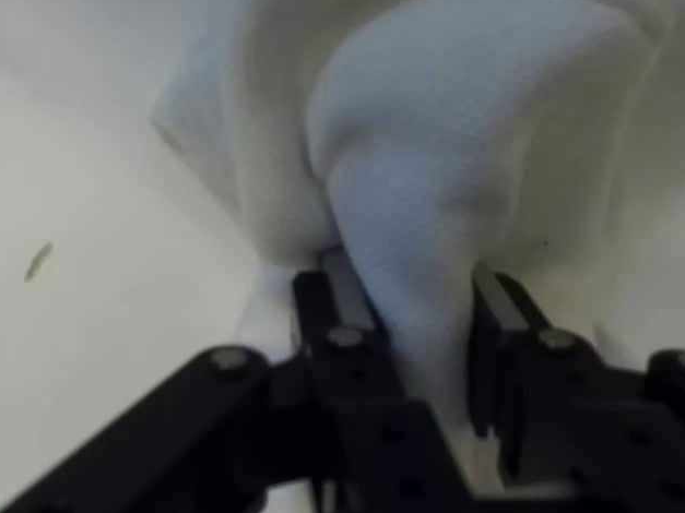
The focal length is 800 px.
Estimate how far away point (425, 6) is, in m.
0.148
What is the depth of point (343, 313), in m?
0.142
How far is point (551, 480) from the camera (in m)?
0.114
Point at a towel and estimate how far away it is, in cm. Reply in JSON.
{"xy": [394, 102], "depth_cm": 14.5}
